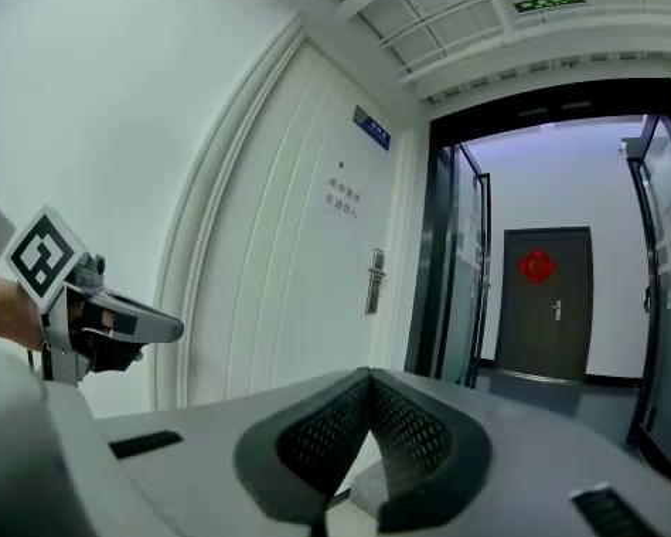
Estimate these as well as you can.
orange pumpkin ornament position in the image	Not in view
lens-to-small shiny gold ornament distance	Can't see any small shiny gold ornament
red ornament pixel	column 538, row 267
